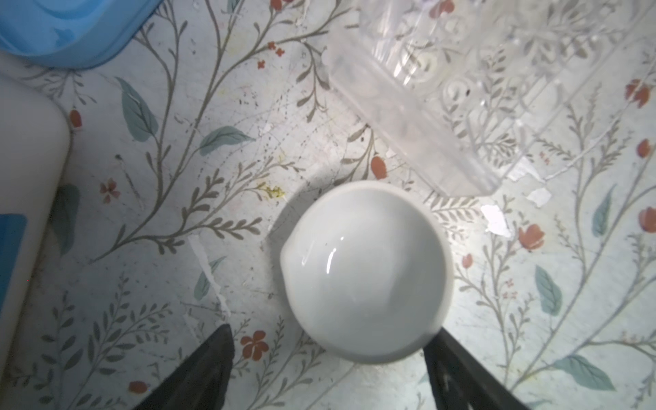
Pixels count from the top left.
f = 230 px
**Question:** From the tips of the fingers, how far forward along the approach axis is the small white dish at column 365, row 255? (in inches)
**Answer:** 0.8

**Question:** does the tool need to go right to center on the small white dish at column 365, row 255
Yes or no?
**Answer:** yes

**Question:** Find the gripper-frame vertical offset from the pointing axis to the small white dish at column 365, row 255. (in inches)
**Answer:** 0.9 up

